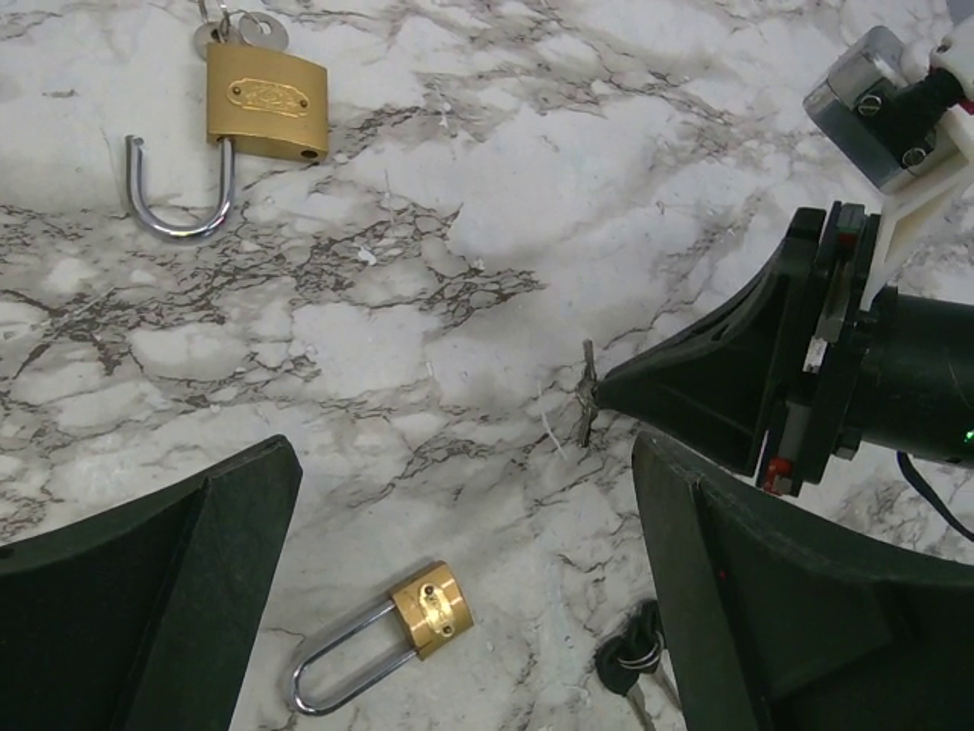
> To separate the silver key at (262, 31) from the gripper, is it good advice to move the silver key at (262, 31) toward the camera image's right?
no
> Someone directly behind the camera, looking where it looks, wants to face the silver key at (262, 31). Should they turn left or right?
left
